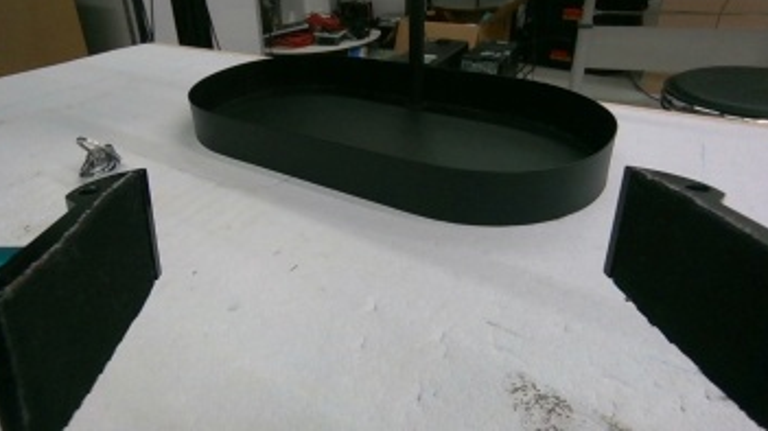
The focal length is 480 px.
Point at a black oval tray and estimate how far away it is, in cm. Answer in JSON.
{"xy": [480, 154], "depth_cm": 29.4}
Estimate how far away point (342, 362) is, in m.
0.161
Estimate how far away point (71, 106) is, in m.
0.438
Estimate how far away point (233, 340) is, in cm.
17.3
